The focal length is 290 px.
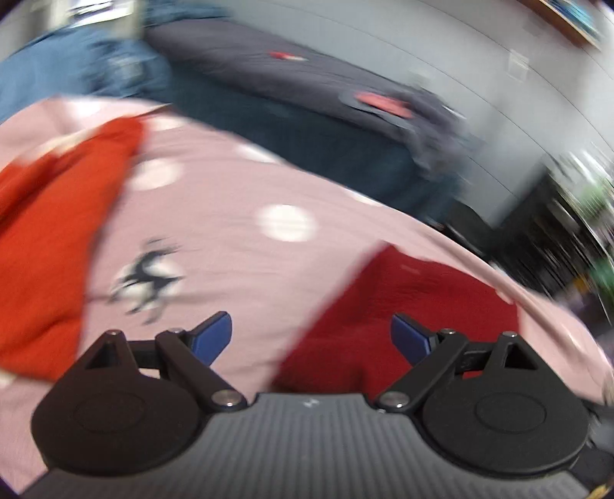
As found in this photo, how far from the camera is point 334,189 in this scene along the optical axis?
449 mm

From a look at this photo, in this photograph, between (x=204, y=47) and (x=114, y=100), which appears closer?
(x=114, y=100)

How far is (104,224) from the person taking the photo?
0.252 meters

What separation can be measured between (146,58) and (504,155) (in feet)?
4.739

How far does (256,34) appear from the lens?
1.150 meters

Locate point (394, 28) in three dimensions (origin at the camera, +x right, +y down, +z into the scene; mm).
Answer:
(417, -1046, 1016)

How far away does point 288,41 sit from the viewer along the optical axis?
3.958 feet

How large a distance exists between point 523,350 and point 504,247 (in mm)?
1093

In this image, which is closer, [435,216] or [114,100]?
[114,100]

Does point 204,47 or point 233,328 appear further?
point 204,47

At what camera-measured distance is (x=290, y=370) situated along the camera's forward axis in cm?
22.8

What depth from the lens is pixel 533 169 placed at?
1.022m

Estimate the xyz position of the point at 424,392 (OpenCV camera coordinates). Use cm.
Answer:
(3.0, 3.7, 6.2)

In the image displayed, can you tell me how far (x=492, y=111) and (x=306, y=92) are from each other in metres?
0.918

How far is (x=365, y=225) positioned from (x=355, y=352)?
225 millimetres

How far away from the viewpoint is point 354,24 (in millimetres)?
1091

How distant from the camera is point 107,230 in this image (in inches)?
9.84
